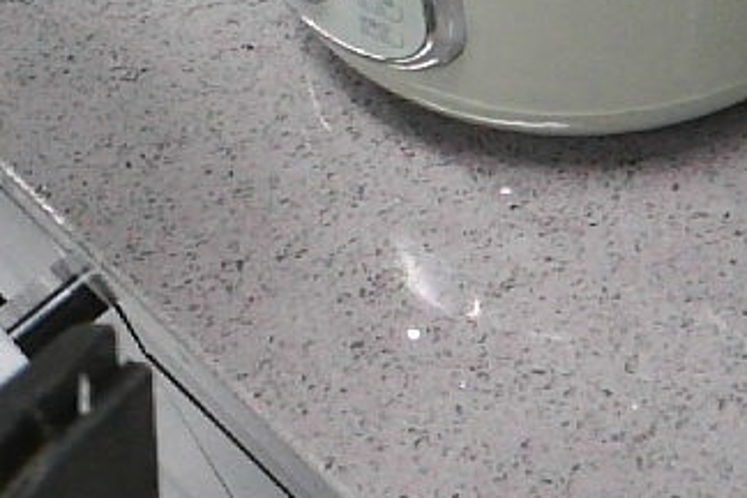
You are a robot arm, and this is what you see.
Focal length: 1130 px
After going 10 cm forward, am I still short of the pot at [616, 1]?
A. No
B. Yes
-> B
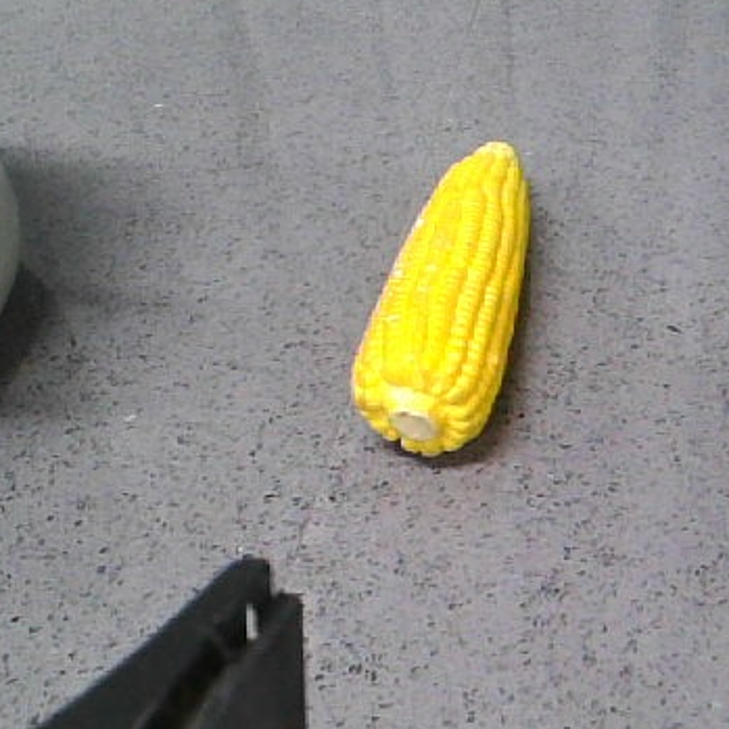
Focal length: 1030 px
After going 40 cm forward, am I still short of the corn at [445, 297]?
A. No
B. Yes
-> A
